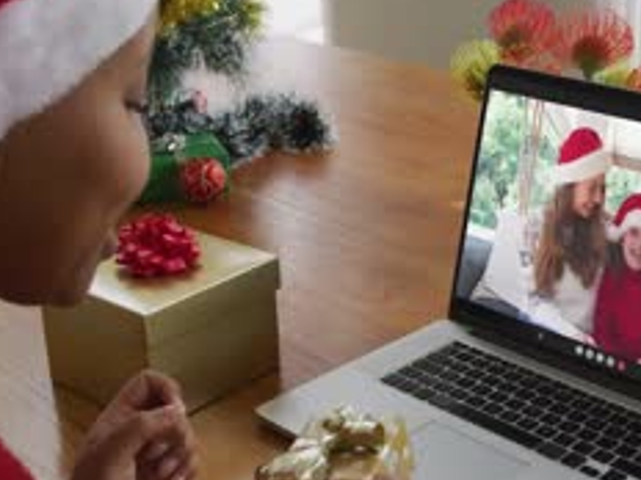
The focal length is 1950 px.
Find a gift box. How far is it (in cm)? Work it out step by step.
Position in the image: (172, 326)
Edges: (48, 354), (274, 302)
Size in the image = √((274 − 48)² + (354 − 302)²) = 232 px
Actual size ≈ 19.2 cm
Distance = focal length × actual size ÷ size in the image = 1950 × 19.2 ÷ 232 = 161.4 cm
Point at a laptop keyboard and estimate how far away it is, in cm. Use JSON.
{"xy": [548, 417], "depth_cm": 156.0}
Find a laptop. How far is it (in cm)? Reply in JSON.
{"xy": [589, 387], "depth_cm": 159.8}
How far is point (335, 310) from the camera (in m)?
1.786
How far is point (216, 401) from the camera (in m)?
1.635
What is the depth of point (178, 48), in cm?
203.0
